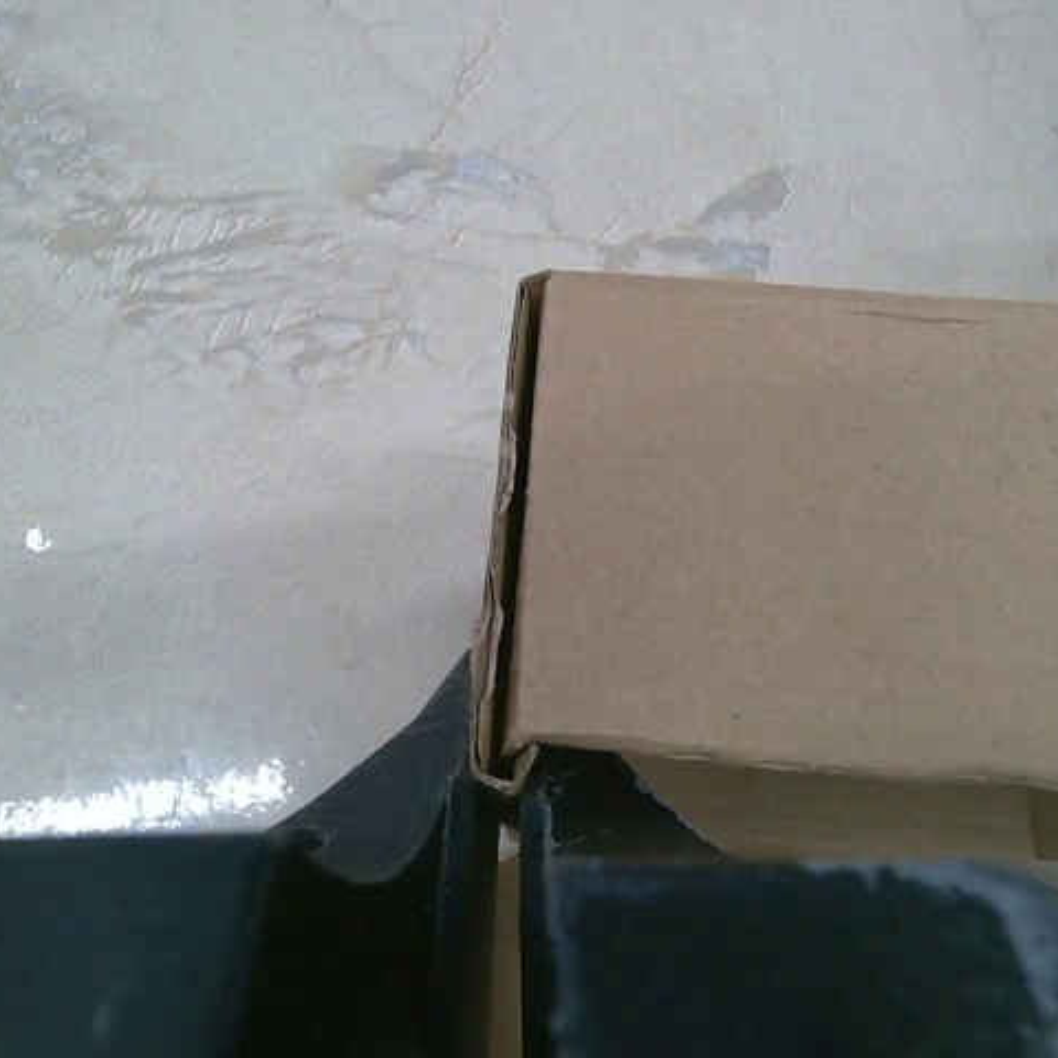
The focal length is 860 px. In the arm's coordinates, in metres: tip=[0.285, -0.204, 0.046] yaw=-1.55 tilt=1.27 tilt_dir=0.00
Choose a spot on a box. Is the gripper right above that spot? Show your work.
Box: at (803, 571)
Where the gripper would land: (517, 678)
Offset right in the image ≈ 0.029 m
Offset up in the image ≈ -0.005 m, ignoring height (the point only appears above the landing spot because of the viewpoint)
Image right, in the arm's axes = (cos(yaw), sin(yaw)) = (cos(-1.55), sin(-1.55)) = (0.021, -1.000)
Image up, in the arm's axes = (-sin(yaw), cos(yaw)) = (1.000, 0.021)
Move = offset right × image right + offset up × image up = 0.029 × (0.021, -1.000) + (-0.005) × (1.000, 0.021) = (-0.004, -0.029) m
Target = tip + move = (0.285, -0.204) + (-0.004, -0.029) = (0.281, -0.233) m
Length of the move = √((-0.004)² + (-0.029)²) = 0.029 m
Lined up (within 0.02 m)? 0.029 ≥ 0.02, so no
